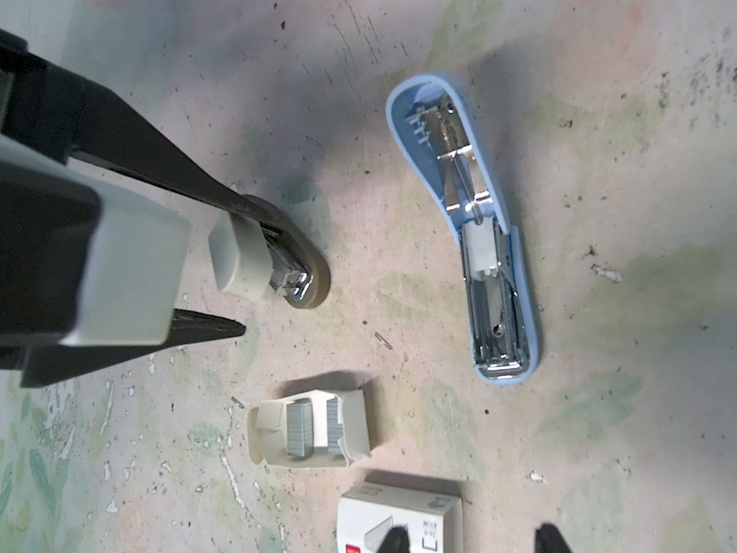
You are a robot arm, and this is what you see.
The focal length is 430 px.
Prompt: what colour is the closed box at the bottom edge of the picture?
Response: it's mostly white with a bit of red and some dark print.

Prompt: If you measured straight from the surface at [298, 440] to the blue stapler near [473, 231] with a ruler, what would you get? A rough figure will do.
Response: 14 centimeters.

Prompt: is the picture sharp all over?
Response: no, it looks a bit soft, and the big gripper part close to the camera on the left is blurry.

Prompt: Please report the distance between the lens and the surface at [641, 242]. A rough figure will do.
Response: 14 centimeters.

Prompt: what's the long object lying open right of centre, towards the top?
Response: an opened stapler

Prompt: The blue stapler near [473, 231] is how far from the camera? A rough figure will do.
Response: 17 centimeters.

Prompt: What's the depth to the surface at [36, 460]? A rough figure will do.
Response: 45 centimeters.

